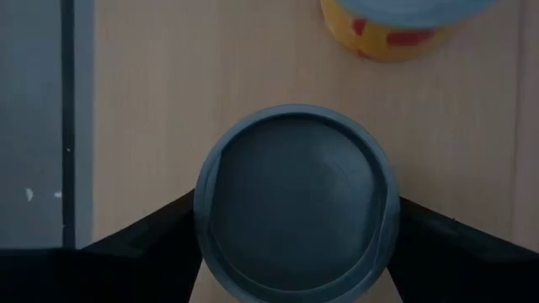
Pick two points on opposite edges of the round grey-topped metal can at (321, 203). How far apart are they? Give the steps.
Physical span ~ 6.3 cm
Edges: (194, 203), (399, 203)
Apparent span = 399 - 194 = 205 px
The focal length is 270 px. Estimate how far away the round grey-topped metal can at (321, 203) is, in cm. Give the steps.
Depth = focal length * physical span / apparent span = 270 * 6.3 / 205 = 8.3 cm
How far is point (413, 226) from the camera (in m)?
0.079
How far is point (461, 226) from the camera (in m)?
0.072
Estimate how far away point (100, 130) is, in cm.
14.6
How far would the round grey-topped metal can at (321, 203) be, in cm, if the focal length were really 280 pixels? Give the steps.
Depth = focal length * physical span / apparent span = 280 * 6.3 / 205 = 8.6 cm
